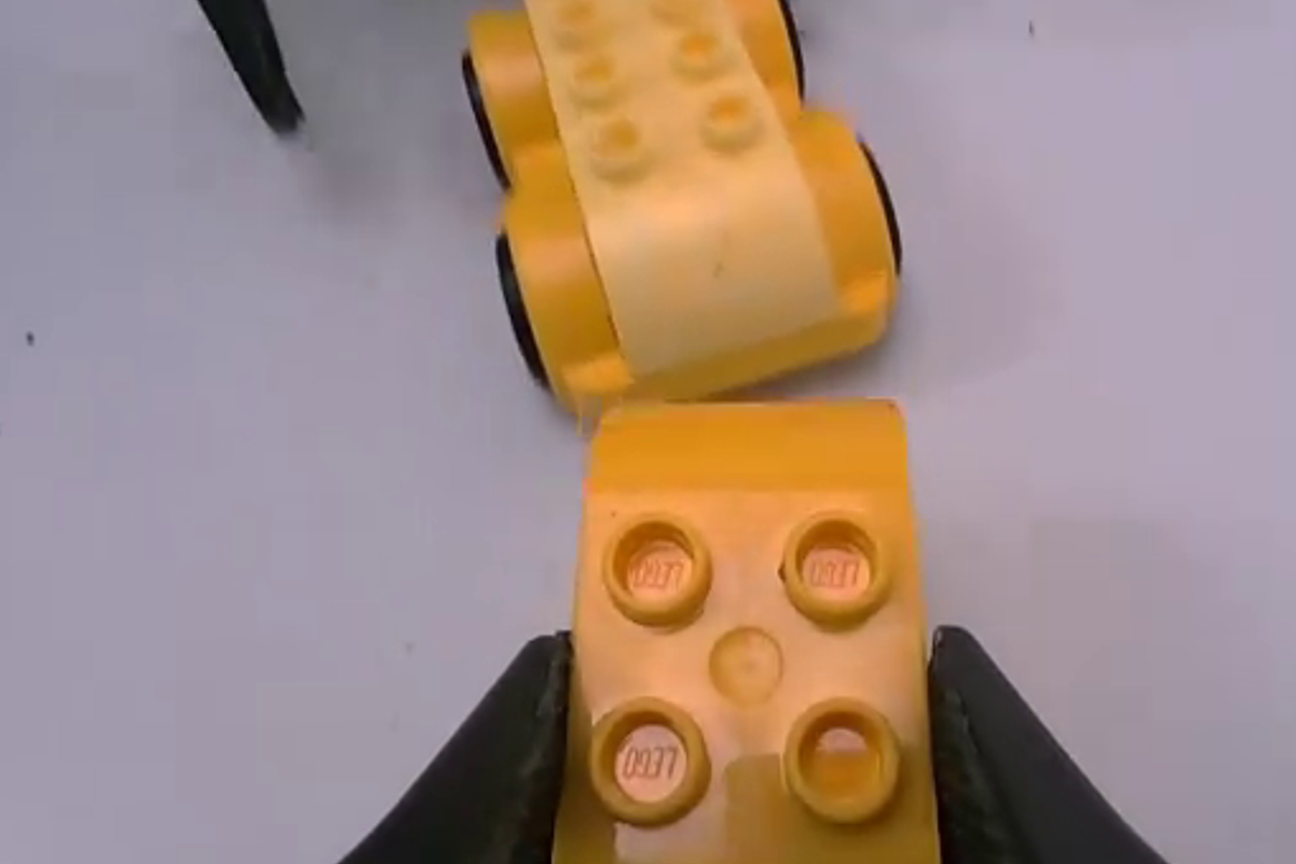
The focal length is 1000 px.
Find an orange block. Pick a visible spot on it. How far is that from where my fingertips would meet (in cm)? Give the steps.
Where the fingertips would meet: at (754, 692), depth ~ 9.5 cm
Orange block: at (745, 471), depth ~ 9.7 cm
Forward = object depth - fingertip depth = 9.7 - 9.5 = 0.2 cm
Right of the fingertips ~ -0.1 cm
Down from the fingertips ~ -2.1 cm
Straight-line distance = sqrt(forward**2 + right**2 + down**2) = sqrt(0.2**2 + (-0.1)**2 + (-2.1)**2) = 2.1 cm
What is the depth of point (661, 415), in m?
0.106
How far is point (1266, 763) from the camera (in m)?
0.124
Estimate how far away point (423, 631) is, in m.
0.144
